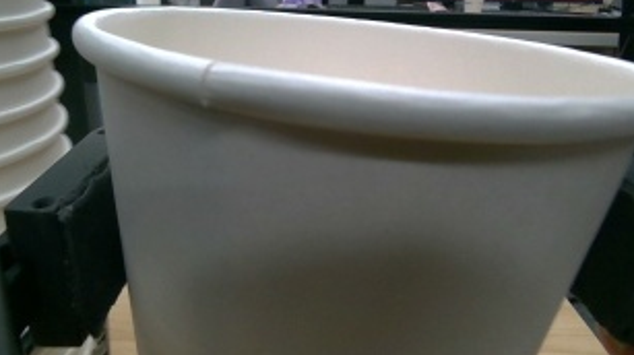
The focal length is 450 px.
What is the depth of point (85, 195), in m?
0.07
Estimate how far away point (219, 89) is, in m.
0.04
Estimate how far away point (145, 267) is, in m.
0.07
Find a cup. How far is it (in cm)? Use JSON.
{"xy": [366, 209], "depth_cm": 4.9}
